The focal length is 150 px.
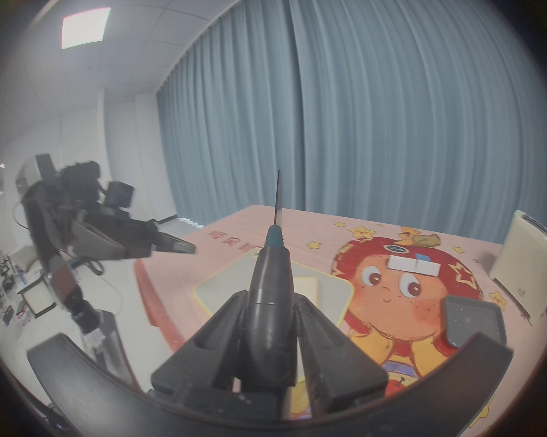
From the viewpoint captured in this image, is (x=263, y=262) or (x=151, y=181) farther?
(x=151, y=181)

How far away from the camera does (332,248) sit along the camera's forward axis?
37.3 centimetres

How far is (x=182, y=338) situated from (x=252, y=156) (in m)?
1.36

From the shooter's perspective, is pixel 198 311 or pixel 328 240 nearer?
pixel 198 311

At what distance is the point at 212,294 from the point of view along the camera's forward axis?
257 millimetres

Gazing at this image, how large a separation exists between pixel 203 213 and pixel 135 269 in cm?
199.4

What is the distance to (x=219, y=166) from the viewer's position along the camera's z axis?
1.58 metres

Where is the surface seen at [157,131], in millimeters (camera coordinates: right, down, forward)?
(-2270, -1690, 2226)

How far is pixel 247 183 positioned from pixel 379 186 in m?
1.13

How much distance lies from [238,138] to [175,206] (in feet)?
7.86

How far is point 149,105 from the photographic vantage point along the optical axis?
1.97 meters

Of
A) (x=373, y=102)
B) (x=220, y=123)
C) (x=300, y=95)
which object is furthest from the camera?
(x=220, y=123)

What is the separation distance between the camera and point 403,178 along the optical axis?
2.331ft

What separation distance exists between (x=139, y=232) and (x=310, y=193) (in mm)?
1011

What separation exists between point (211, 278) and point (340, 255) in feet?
0.98

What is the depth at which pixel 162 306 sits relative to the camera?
223 mm

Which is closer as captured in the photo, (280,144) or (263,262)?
(263,262)

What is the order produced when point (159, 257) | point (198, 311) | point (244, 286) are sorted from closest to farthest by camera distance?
point (198, 311), point (244, 286), point (159, 257)

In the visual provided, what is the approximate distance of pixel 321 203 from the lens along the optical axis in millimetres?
1060

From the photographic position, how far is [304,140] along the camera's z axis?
978 mm

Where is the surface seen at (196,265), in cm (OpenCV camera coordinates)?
(-19.2, 11.8, 34.4)

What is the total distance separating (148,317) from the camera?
196 mm

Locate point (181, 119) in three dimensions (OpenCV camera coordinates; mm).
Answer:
(-1300, -1394, 1676)
